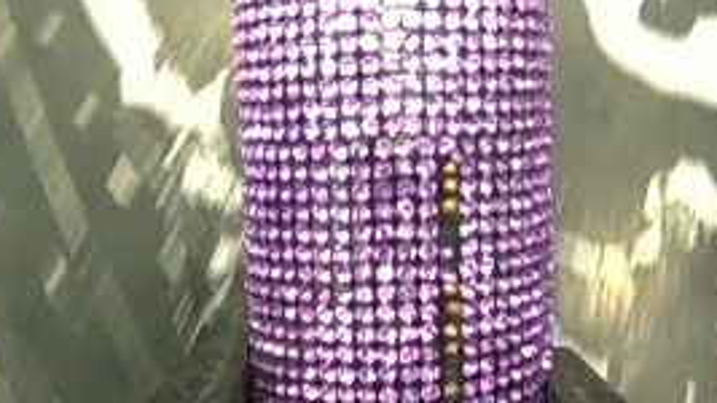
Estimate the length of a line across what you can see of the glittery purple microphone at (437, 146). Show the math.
True span: about 3.7 cm
Opposite edges: (243, 146), (551, 146)
Span in the image = 551 - 243 = 308 px
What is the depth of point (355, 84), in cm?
11.5
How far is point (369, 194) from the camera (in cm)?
11.7
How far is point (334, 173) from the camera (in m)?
0.118
